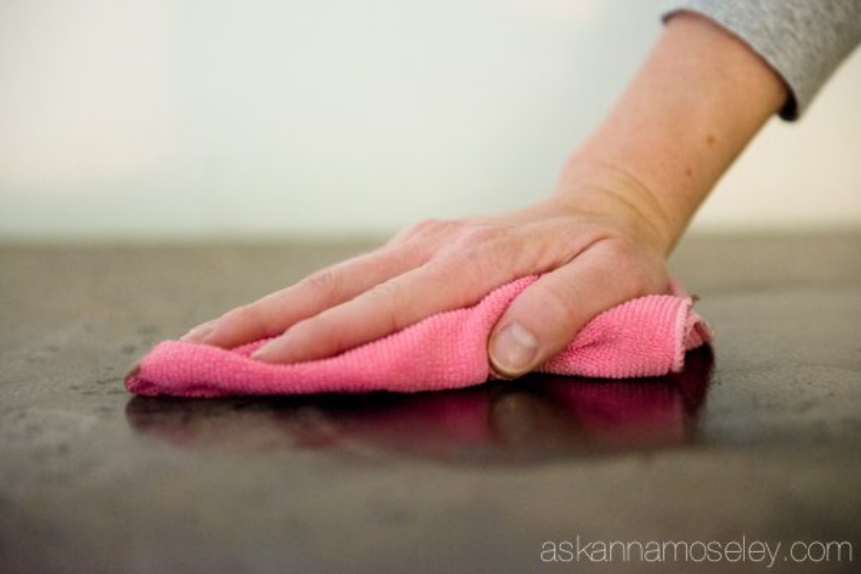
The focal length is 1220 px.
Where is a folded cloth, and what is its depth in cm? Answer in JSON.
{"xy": [435, 353], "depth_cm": 41.3}
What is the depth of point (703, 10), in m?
0.526
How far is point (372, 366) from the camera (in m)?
0.402
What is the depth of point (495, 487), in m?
0.341
